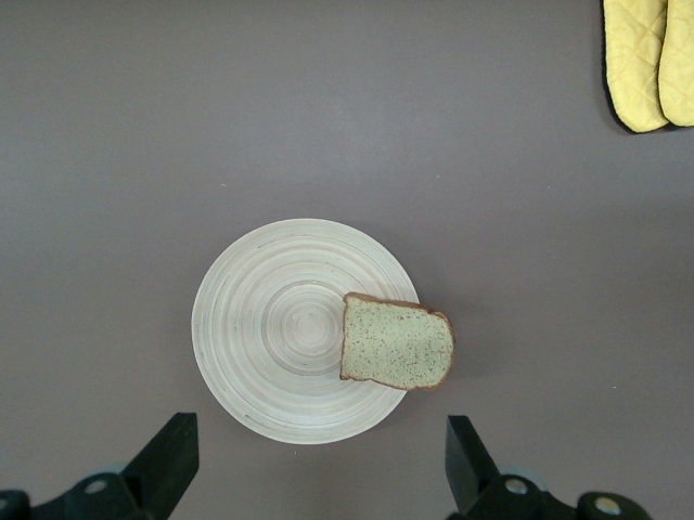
Q: For a two-finger grasp, how wide is the bread @ (x=398, y=341)? (Unit: mm)
A: 137 millimeters
Q: Guess how far the plate @ (x=268, y=308) is from the lens. (Unit: mm)
A: 562 millimeters
Q: Need depth of the bread @ (x=398, y=341) from the camera. (Unit: mm)
A: 522 millimeters
